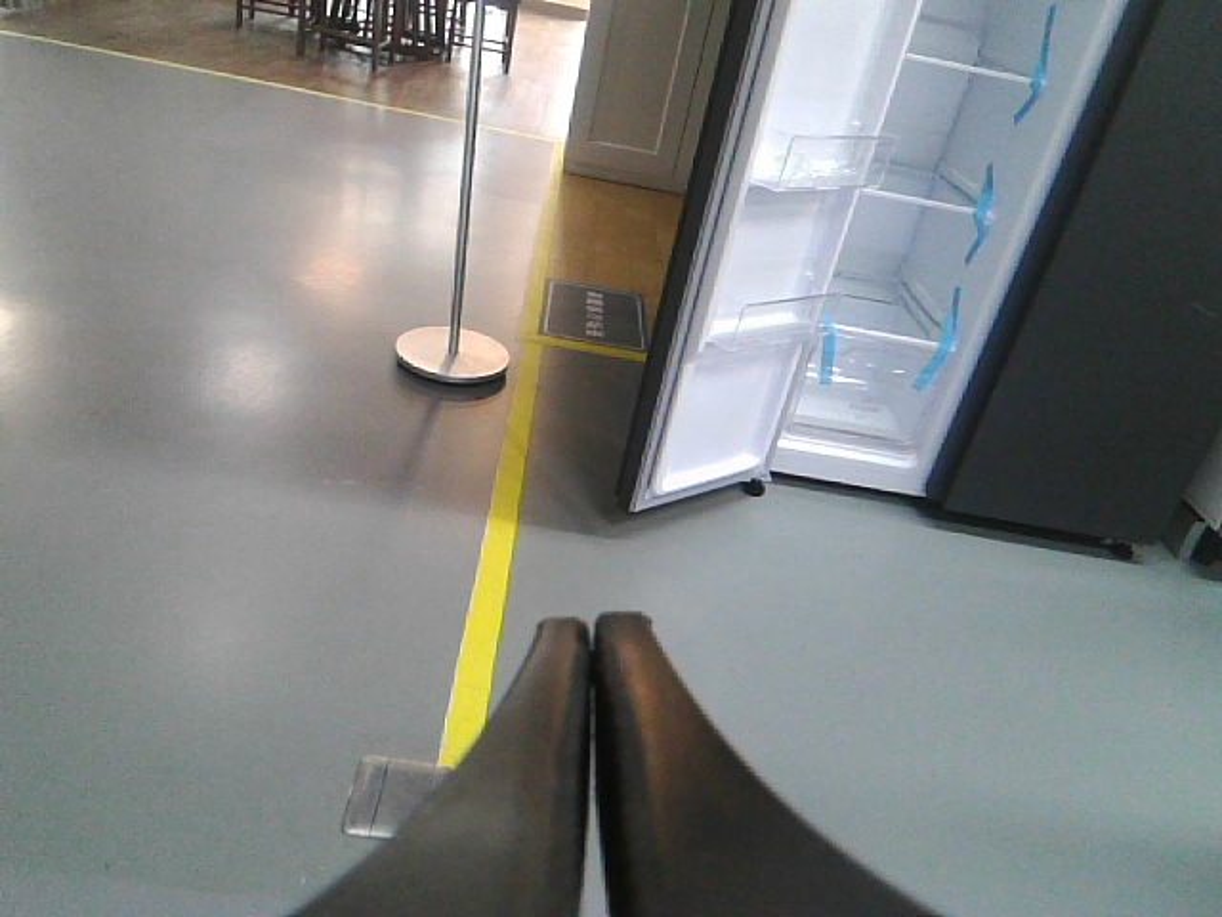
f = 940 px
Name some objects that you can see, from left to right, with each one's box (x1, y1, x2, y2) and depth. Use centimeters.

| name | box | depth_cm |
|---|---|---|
| metal floor plate | [342, 755, 449, 839] | 117.6 |
| metal stanchion pole | [395, 0, 510, 384] | 224.9 |
| metal floor plate | [540, 279, 647, 352] | 273.9 |
| open black refrigerator | [619, 0, 1222, 543] | 198.6 |

